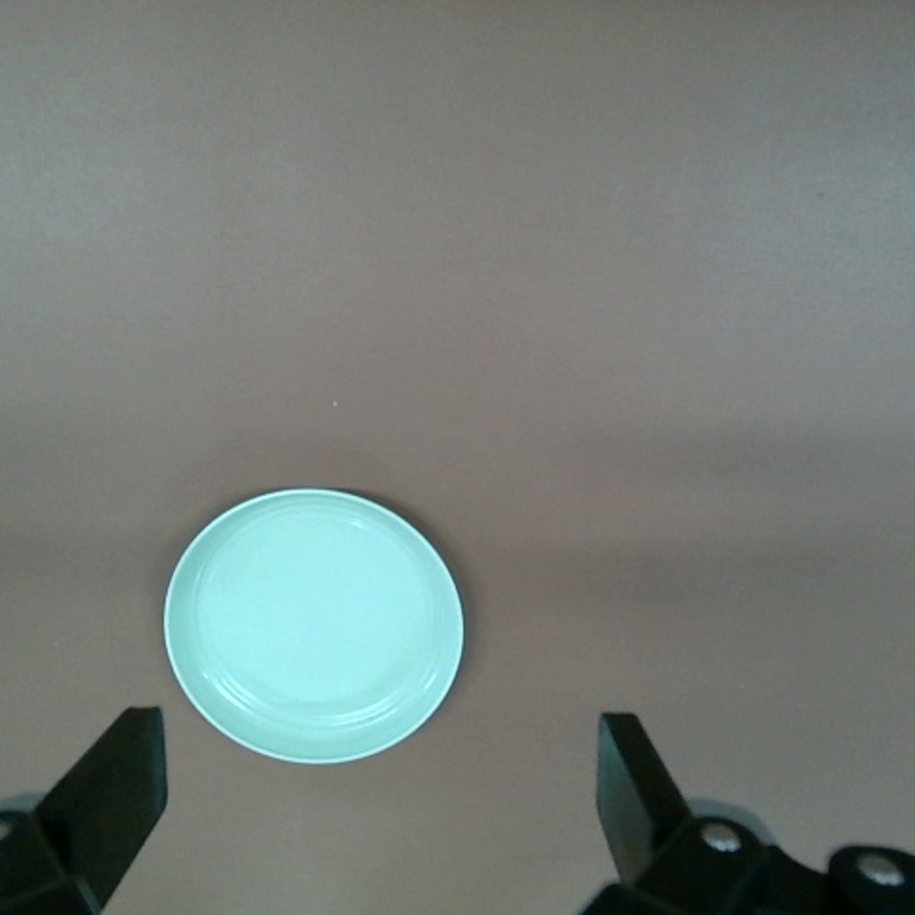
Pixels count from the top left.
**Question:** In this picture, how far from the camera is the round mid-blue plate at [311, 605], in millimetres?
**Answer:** It's about 506 millimetres away.

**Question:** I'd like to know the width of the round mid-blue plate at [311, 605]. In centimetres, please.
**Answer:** Approximately 20 centimetres.

